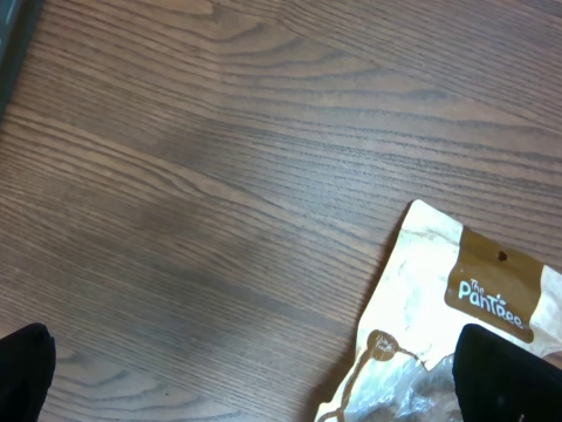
The surface at (427, 148) appears at a camera distance of 29.8 cm.
The vector from the surface at (107, 277) to the surface at (487, 178) has a length of 30.0 cm.
The surface at (487, 178) has a depth from the camera of 30.3 cm.
distance from the surface at (66, 68) to the surface at (467, 242) is roughly 32.9 cm
Along the camera's viewing axis, the surface at (467, 242) is 29.8 cm out.
The z-distance from the camera to the surface at (66, 68) is 27.2 cm.
